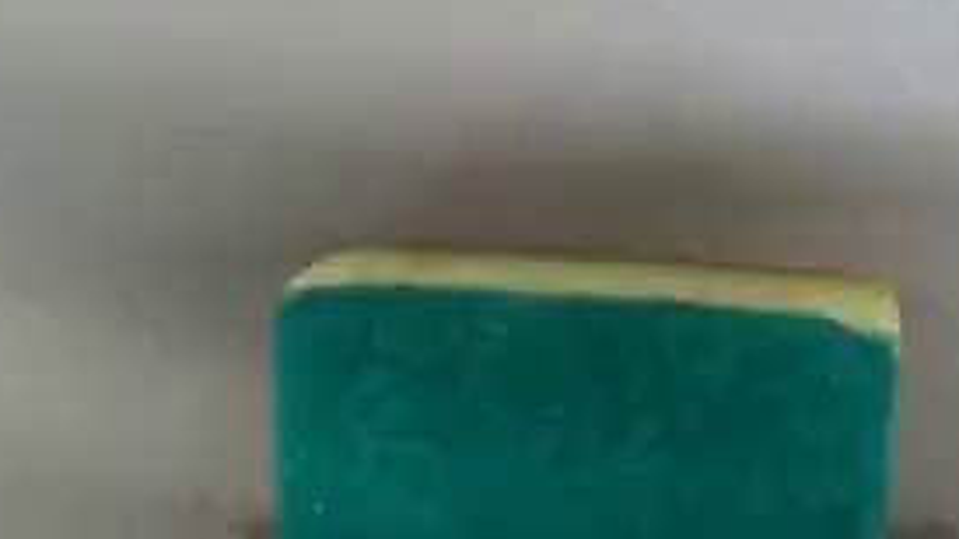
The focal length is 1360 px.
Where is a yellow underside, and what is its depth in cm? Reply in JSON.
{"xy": [866, 306], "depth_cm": 14.6}
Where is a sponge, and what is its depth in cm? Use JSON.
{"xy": [586, 484], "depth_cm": 14.1}
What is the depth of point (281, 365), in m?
0.145
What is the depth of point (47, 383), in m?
0.172
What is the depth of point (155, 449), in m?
0.172
